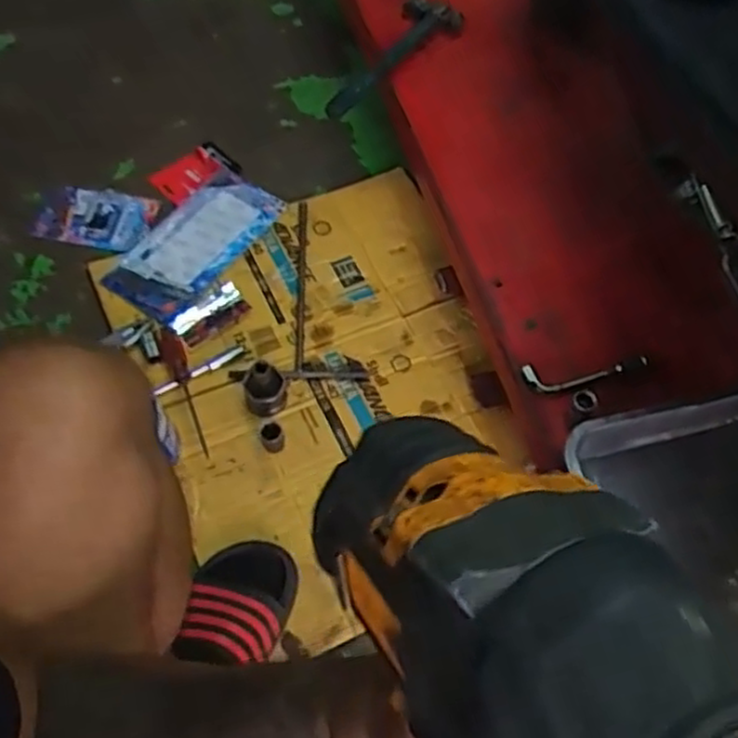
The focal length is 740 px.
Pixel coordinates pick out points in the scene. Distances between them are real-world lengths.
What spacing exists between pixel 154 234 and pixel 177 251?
46 millimetres

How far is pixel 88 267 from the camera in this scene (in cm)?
103.5

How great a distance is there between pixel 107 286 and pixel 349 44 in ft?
2.09

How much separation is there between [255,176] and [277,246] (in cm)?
24.3

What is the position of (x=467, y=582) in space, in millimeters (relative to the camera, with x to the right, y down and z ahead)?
(24, 51, 178)

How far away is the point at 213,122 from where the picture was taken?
1242mm

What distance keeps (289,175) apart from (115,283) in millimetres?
370

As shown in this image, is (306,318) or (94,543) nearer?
(94,543)

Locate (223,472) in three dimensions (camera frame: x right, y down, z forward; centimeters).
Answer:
(-17.5, 12.5, 88.8)

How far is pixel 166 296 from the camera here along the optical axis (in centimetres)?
101.1

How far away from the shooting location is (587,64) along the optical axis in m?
0.92

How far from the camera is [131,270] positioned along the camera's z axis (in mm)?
1029

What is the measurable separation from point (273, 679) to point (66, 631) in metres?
0.17

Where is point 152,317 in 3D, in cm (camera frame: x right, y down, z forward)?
(-29.0, -6.9, 98.6)

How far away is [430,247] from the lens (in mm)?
1067

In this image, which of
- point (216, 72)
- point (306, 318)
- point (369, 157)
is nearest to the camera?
point (306, 318)

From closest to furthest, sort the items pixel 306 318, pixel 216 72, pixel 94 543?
pixel 94 543, pixel 306 318, pixel 216 72

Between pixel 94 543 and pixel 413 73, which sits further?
pixel 413 73

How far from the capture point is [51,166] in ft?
4.65

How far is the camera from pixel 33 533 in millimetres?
419

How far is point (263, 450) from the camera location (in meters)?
0.91

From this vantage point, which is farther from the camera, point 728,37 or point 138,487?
point 728,37

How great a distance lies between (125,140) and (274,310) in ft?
1.82
